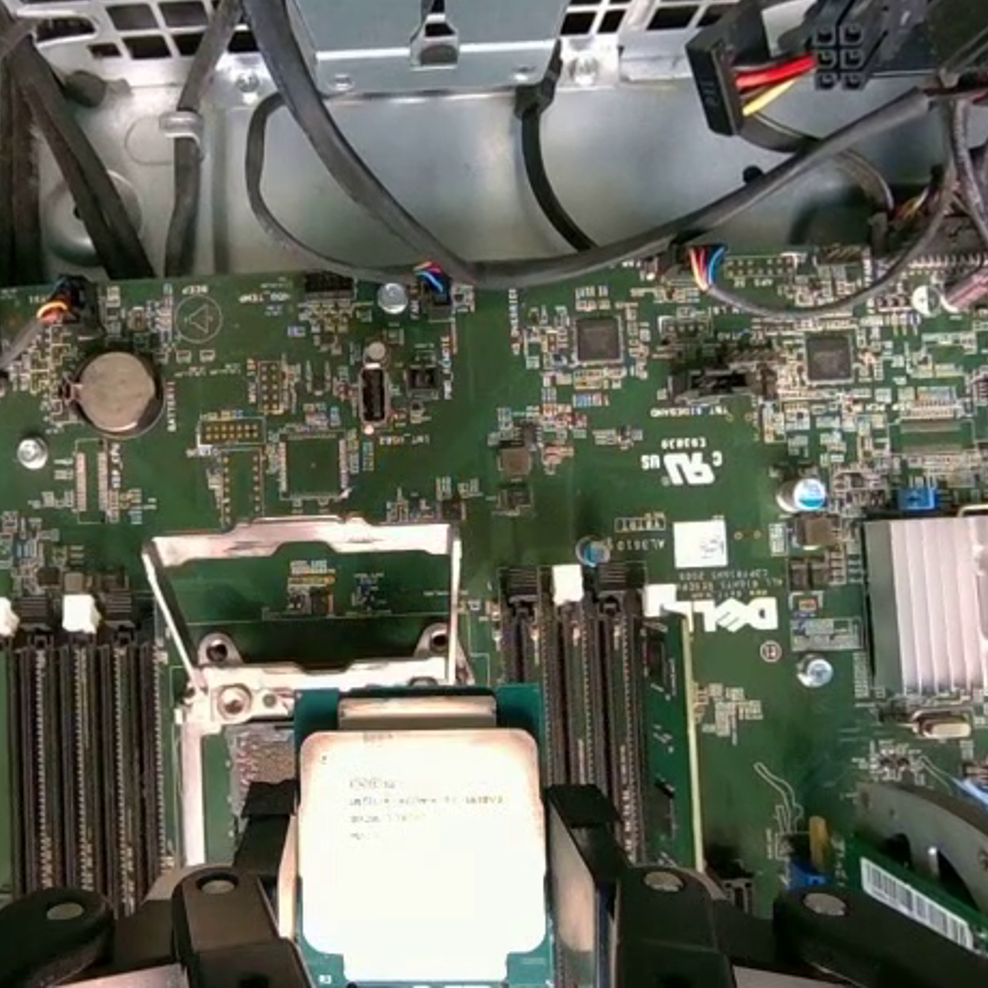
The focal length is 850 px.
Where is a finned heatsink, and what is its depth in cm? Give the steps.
Location: (963, 604)
Opposite edges: (961, 518), (969, 690)
Size in pixels = √((969 − 961)² + (690 − 518)²) = 172 px
True size ≈ 4.1 cm
Distance from the camera = focal length × true size ÷ size in pixels = 850 × 4.1 ÷ 172 = 20.3 cm
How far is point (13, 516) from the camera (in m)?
0.218
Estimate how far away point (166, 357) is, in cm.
21.9
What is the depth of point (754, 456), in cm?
21.4
